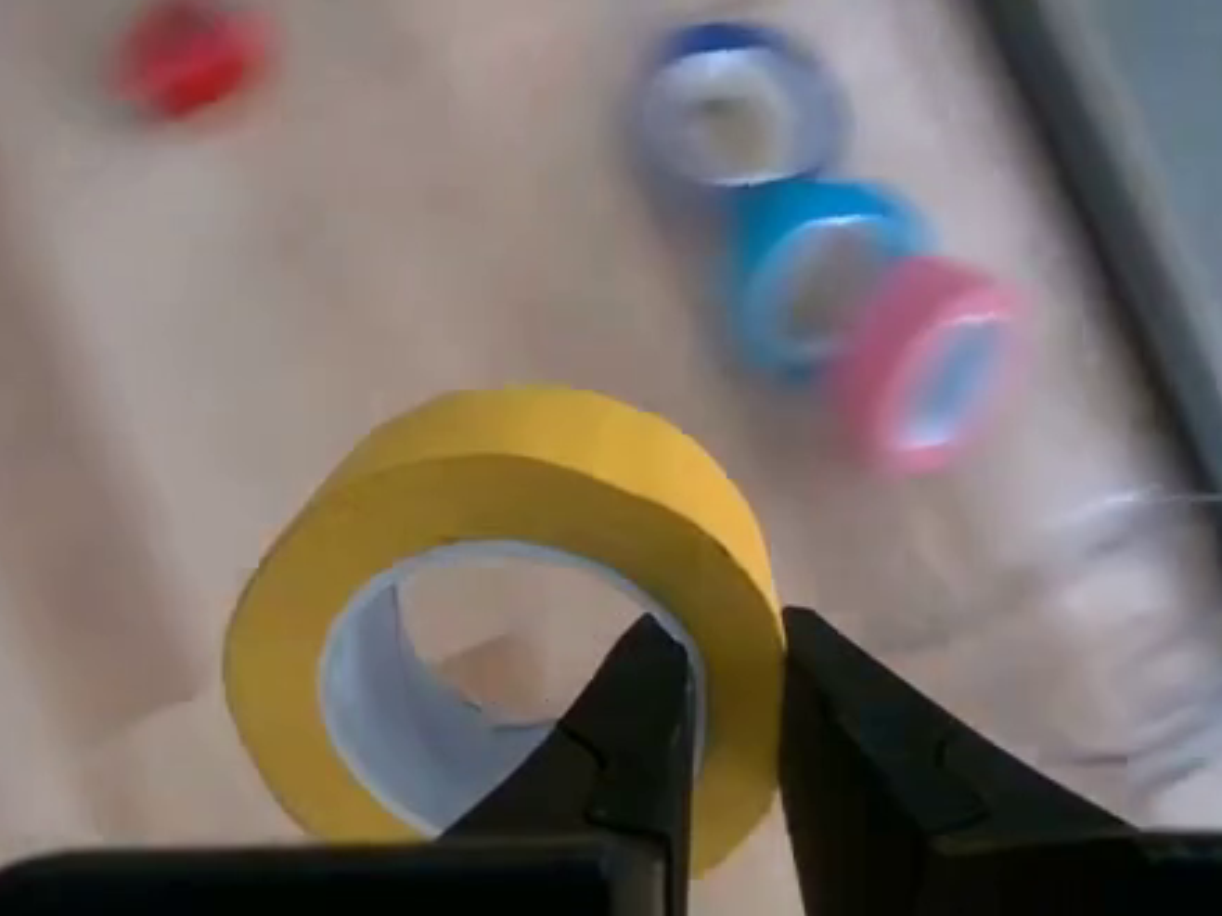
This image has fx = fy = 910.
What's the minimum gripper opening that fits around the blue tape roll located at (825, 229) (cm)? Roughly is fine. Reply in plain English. A grasp on the blue tape roll located at (825, 229) requires a jaw opening of about 6 cm.
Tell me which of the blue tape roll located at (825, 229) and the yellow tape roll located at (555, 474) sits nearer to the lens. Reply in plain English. Comparing how far the blue tape roll located at (825, 229) and the yellow tape roll located at (555, 474) are from the camera, the nearer is the yellow tape roll.
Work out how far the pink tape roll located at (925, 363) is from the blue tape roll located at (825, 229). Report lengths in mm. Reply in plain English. From the pink tape roll located at (925, 363) to the blue tape roll located at (825, 229) it is 47 mm.
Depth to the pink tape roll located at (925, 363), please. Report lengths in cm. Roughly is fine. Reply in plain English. From the lens, the pink tape roll located at (925, 363) is about 25 cm away.
